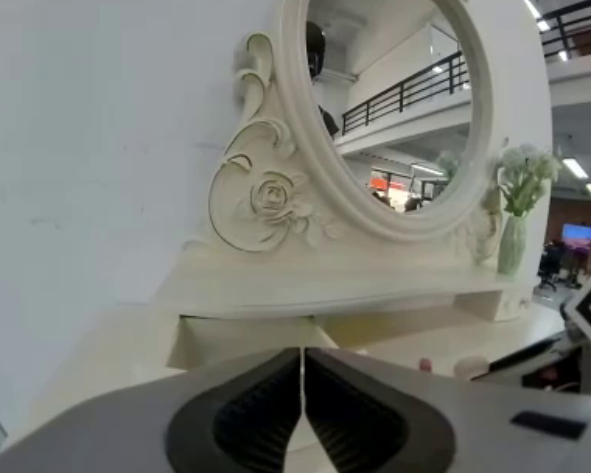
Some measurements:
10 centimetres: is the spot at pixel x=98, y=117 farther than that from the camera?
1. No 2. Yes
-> 2.
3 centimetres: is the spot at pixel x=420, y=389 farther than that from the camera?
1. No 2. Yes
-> 2.
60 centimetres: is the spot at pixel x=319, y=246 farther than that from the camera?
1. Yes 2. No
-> 2.
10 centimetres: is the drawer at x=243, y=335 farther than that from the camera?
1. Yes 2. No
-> 1.
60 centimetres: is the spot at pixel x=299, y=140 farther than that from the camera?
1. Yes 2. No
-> 2.
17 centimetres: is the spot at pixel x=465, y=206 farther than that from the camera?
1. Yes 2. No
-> 1.
